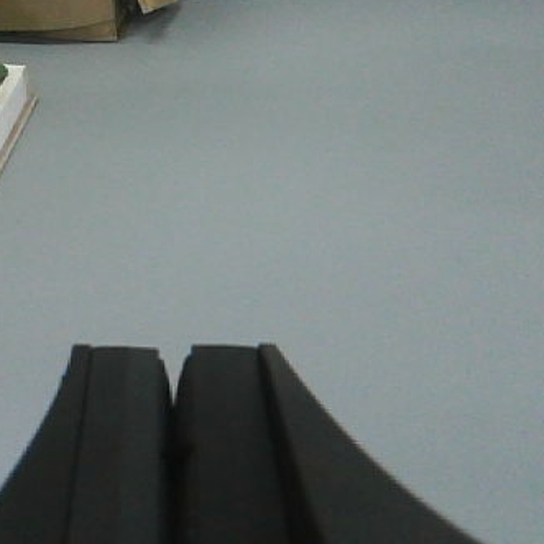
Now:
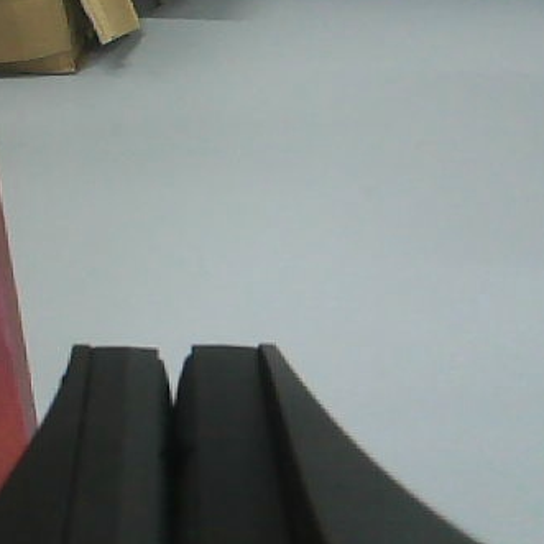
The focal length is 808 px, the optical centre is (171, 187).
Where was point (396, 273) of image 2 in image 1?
[413, 217]
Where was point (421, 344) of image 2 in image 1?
[433, 275]
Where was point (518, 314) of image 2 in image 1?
[524, 253]
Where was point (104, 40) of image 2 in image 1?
[145, 10]
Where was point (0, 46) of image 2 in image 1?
[49, 14]
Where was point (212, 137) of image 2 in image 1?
[244, 98]
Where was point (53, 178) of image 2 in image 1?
[97, 131]
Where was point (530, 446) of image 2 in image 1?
[528, 360]
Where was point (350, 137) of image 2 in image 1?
[373, 100]
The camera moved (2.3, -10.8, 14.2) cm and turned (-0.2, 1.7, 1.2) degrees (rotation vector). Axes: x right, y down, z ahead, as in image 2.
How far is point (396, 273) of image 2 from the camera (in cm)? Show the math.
Same point in image 1: (413, 217)
Lens distortion: small
Without the rotation = (413, 217) rotated by (0.2, -1.7, -1.2) degrees = (388, 209)
Parallax in y = 209 - 273 = -64 px
Pixels from centre = 209 - 187 = 22 px
Depth = (focal length * move down - pixels from centre * move ahead) / parallax = (808 * (-10.8) - 22 * 14.2) / (-64) = (-8726.4 - 312.4) / (-64) = -9038.8 / (-64) = 141.2 cm
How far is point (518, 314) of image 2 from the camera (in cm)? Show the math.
Same point in image 1: (524, 253)
Lens distortion: small
Without the rotation = (524, 253) rotated by (0.2, -1.7, -1.2) degrees = (497, 242)
Parallax in y = 242 - 314 = -72 px
Pixels from centre = 242 - 187 = 55 px
Depth = (focal length * move down - pixels from centre * move ahead) / parallax = (808 * (-10.8) - 55 * 14.2) / (-72) = (-8726.4 - 781) / (-72) = -9507.4 / (-72) = 132.0 cm
